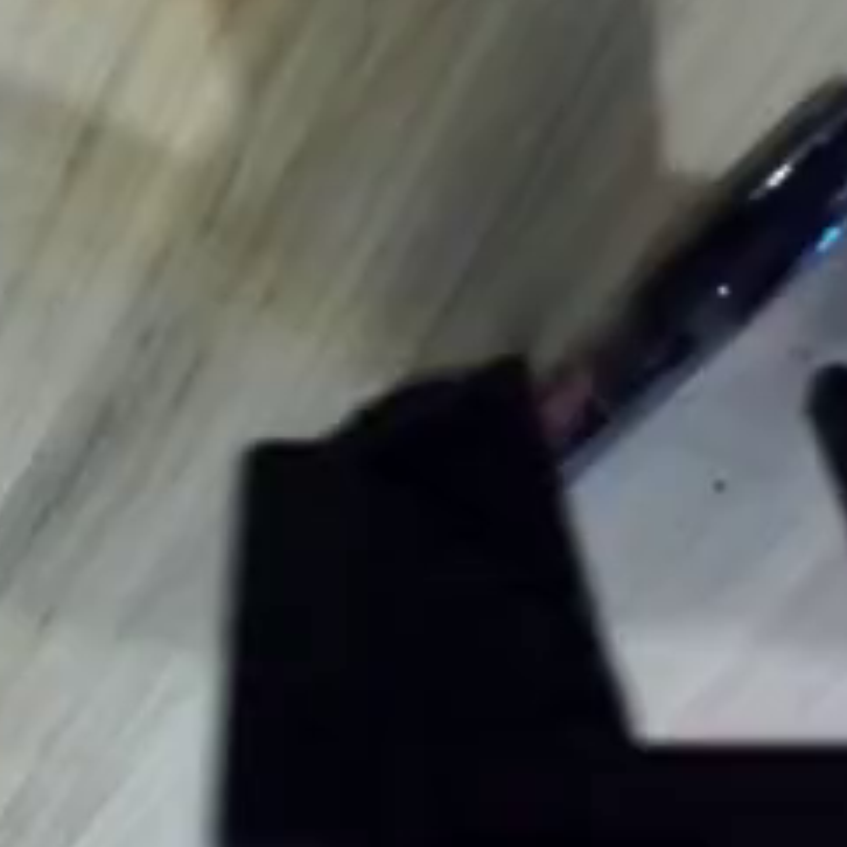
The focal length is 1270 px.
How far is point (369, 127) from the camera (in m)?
0.183
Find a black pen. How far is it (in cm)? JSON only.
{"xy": [747, 264], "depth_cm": 19.4}
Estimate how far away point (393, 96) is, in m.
0.181
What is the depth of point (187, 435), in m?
0.202
